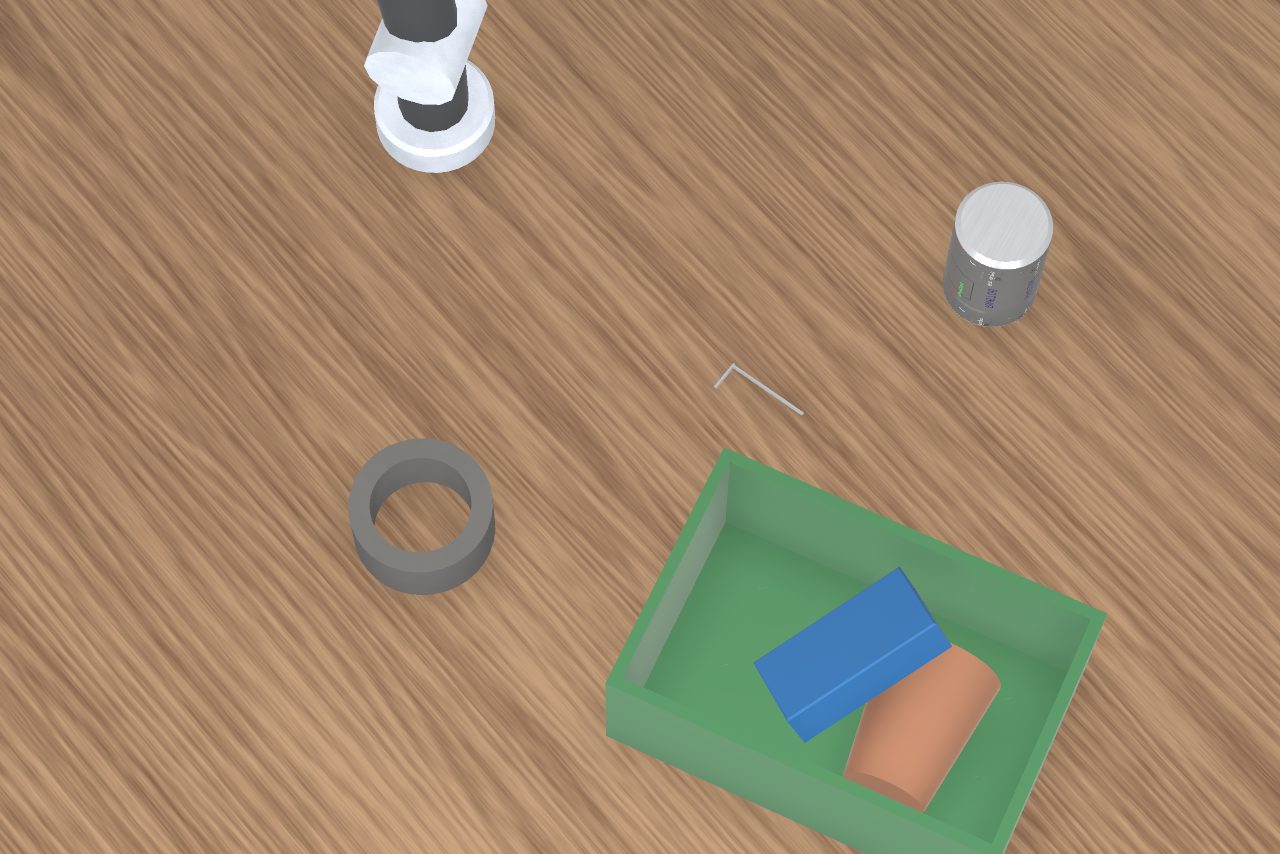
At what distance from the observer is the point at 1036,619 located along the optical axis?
7.516 feet

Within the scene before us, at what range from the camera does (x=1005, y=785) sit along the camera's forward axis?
7.604 feet

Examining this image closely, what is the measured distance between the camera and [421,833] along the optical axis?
90.74 inches

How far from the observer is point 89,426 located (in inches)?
95.75

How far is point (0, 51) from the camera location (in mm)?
2563

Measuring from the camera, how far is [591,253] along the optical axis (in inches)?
98.13

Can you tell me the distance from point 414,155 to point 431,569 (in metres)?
0.36

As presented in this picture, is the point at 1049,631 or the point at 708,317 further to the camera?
the point at 708,317

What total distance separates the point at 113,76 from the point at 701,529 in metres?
0.65

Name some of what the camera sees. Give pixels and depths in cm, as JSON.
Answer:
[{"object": "block", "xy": [852, 655], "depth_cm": 224.4}, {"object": "cup", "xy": [921, 727], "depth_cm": 225.0}]

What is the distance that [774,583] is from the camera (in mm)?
2380

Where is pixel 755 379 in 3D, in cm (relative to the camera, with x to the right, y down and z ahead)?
(8.9, -3.7, 244.7)

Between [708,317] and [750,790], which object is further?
[708,317]

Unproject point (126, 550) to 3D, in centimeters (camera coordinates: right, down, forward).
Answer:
(-38.8, 9.3, 239.2)

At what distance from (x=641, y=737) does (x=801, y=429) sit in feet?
0.95

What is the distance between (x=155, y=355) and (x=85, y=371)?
5.5cm

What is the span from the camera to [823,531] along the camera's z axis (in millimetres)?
2327
